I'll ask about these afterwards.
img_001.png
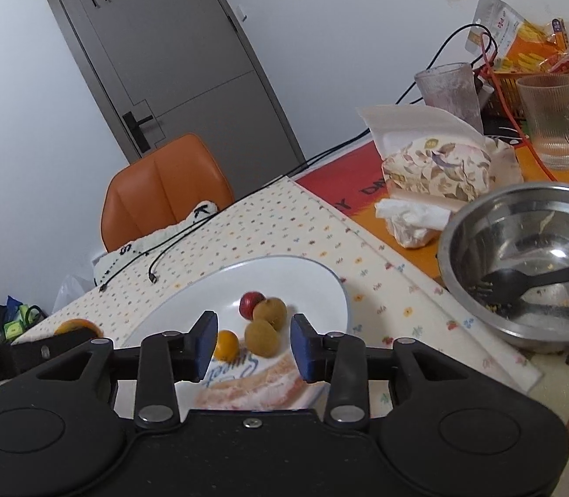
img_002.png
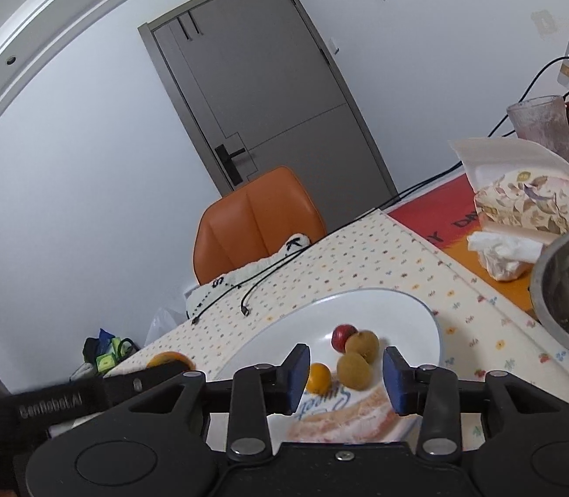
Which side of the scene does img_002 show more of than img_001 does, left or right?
left

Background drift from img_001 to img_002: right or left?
right

